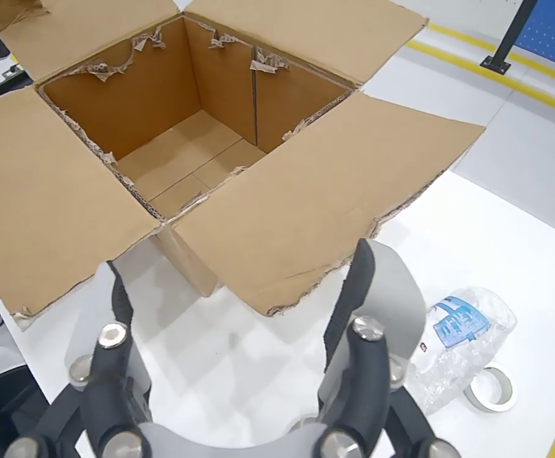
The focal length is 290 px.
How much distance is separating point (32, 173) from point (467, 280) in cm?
47.9

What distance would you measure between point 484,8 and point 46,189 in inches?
87.15

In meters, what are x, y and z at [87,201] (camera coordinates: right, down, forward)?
(-0.157, -0.022, 0.230)

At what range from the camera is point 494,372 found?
0.310m

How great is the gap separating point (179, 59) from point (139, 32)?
75mm

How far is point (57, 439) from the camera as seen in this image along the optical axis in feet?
0.220

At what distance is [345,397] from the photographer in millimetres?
70

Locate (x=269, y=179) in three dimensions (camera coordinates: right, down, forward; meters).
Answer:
(-0.007, -0.038, 0.235)

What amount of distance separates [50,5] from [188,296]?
0.427 m

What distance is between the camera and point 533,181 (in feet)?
4.124

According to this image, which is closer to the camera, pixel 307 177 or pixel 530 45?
pixel 307 177

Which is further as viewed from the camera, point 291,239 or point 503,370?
point 503,370

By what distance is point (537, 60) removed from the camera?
5.239 feet

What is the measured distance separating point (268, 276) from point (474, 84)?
193.3cm

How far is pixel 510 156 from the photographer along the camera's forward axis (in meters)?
1.331

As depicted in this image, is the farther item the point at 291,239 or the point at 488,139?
the point at 488,139

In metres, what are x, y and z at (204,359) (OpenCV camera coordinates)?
(-0.080, 0.145, 0.317)

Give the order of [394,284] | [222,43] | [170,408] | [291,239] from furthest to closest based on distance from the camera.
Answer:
[222,43] > [170,408] > [291,239] > [394,284]

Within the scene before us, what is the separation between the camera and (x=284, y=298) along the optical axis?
0.180 m

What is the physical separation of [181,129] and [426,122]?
409 millimetres

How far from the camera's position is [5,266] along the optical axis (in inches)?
7.69

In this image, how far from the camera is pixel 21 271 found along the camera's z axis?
194 mm

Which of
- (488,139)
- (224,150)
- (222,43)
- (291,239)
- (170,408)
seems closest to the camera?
(291,239)
